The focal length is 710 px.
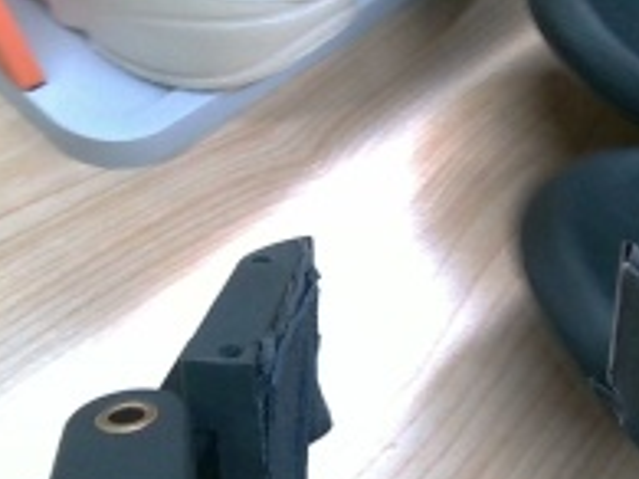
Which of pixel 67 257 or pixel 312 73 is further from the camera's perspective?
pixel 312 73

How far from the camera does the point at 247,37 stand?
19.6cm

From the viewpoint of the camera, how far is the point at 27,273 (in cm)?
18.7

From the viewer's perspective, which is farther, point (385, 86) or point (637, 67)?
point (385, 86)

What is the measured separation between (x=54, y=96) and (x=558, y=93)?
0.548 feet

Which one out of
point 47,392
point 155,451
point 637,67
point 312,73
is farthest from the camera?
point 312,73

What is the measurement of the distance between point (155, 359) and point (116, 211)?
0.147 ft

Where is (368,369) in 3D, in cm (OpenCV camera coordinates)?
(1.3, 3.4, 18.7)

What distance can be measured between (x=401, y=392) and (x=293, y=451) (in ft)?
0.34

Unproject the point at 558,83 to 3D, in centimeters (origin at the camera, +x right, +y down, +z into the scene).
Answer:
(8.8, -5.7, 25.8)

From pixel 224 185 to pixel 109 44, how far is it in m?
0.05

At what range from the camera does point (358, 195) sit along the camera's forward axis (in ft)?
0.71

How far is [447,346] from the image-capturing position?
0.636 feet

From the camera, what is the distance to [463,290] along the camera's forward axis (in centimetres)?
20.5

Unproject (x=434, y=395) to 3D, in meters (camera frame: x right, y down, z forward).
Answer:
(0.031, 0.042, 0.186)

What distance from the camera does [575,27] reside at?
0.20 metres

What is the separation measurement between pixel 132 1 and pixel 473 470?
0.15 metres

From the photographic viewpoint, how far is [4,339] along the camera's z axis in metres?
0.18

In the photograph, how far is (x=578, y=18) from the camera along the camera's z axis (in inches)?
7.96

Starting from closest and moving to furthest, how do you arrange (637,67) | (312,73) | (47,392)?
(47,392)
(637,67)
(312,73)

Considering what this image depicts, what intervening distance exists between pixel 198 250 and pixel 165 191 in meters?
0.02

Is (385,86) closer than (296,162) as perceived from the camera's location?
No

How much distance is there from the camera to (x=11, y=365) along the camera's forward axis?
174 mm
